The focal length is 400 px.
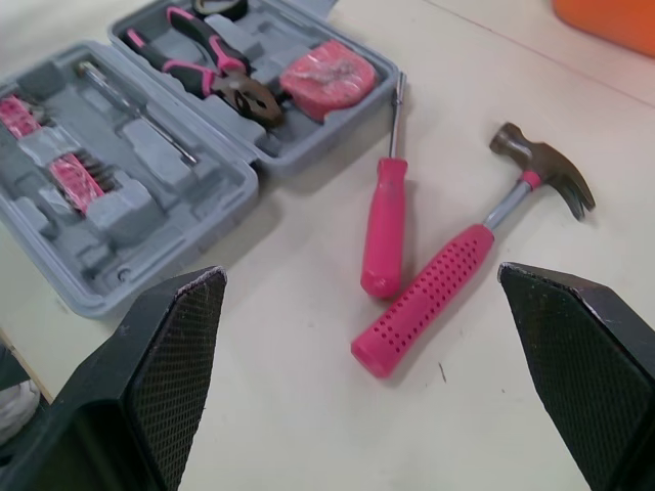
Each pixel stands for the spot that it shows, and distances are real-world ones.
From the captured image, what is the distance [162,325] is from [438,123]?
24.0 centimetres

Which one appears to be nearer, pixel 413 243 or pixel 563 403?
pixel 563 403

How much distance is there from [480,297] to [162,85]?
24.6 centimetres

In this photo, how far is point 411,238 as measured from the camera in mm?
224

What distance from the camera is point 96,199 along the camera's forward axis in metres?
0.227

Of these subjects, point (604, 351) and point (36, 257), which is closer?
point (604, 351)

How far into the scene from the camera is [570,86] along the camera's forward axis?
0.282 meters

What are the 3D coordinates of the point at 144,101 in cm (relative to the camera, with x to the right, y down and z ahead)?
(-12.5, -10.0, 26.9)

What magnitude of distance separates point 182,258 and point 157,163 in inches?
2.73

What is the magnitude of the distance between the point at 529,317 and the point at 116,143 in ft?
0.874

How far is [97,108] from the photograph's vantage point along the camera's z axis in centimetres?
27.8

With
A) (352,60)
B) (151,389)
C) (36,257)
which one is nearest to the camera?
(151,389)

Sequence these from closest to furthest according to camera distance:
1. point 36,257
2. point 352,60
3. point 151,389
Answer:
point 151,389, point 36,257, point 352,60

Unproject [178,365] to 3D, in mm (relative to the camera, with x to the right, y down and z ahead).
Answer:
(-26, 21, 70)

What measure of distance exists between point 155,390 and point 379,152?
21.6cm

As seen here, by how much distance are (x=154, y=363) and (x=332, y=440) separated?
140mm

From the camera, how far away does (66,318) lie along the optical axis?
0.212 meters

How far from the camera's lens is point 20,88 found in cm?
27.8

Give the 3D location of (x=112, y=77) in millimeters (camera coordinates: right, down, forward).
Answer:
(-156, -124, 285)

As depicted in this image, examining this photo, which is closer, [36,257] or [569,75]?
[36,257]

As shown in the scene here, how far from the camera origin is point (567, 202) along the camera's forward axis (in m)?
0.230

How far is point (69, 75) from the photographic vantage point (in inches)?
11.44

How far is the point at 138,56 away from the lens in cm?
28.3
